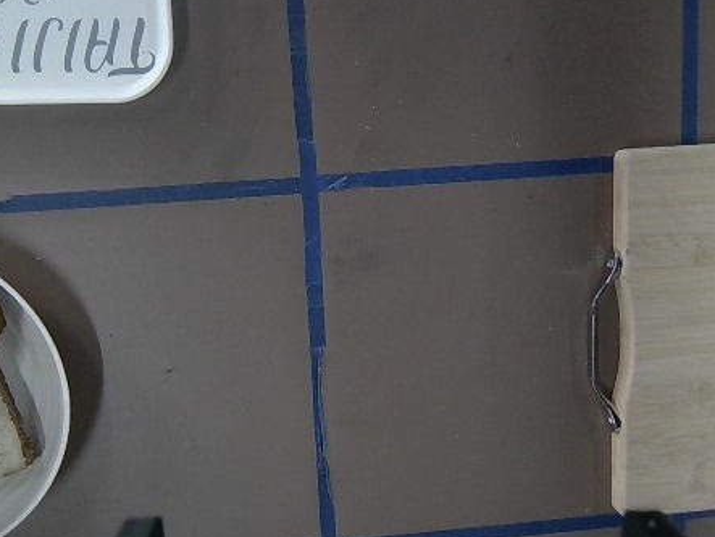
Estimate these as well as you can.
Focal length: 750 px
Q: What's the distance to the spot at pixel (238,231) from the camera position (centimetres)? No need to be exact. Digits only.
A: 45
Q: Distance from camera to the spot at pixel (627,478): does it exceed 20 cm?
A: Yes.
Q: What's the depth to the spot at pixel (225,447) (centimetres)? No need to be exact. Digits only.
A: 47
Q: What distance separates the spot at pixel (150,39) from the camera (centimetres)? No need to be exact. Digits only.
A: 42
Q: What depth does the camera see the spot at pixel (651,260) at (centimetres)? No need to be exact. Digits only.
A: 47
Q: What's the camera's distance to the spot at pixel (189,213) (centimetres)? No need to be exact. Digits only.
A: 45
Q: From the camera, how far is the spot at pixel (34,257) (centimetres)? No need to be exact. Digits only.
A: 44
